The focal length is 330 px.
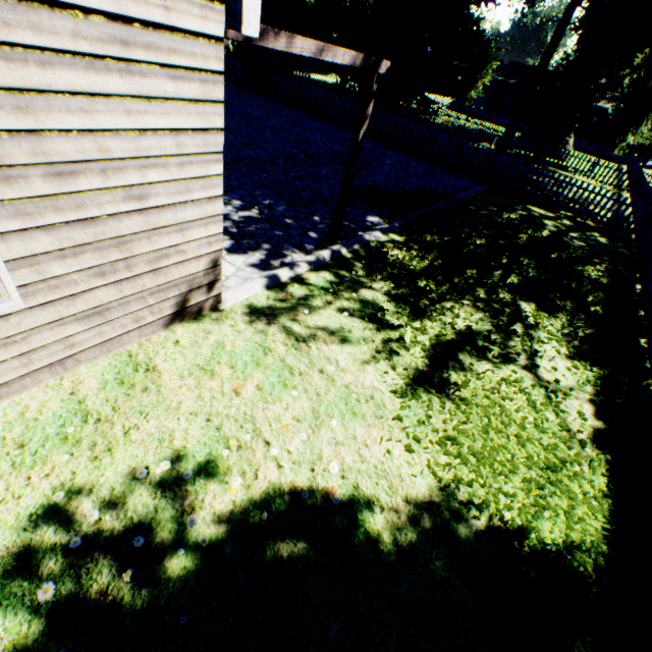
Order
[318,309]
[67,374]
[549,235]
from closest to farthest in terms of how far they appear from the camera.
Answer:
[67,374], [318,309], [549,235]

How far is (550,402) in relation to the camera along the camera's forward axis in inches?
189

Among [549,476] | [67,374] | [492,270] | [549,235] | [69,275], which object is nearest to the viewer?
[69,275]

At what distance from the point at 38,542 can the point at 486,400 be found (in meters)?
4.85

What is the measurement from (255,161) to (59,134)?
869 centimetres

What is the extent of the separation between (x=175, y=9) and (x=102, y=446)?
3.73m

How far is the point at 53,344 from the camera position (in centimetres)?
321

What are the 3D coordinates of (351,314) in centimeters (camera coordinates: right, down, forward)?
(43, -19, 538)

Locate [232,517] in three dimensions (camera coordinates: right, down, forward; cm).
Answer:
(-81, 166, 283)

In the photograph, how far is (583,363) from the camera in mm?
5742

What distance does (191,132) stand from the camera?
3135 millimetres

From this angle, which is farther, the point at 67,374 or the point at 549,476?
the point at 549,476

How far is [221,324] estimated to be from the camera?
179 inches

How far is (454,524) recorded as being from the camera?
10.5ft

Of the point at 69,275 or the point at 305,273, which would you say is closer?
the point at 69,275

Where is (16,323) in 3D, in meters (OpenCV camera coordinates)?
(-2.71, -0.02, 2.86)

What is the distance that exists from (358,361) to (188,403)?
223 centimetres

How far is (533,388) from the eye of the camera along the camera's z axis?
4.88 metres

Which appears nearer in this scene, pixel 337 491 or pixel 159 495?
pixel 159 495

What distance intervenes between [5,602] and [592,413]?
21.8ft

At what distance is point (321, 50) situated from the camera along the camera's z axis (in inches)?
162

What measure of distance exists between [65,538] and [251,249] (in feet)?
16.0

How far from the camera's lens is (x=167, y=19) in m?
2.53
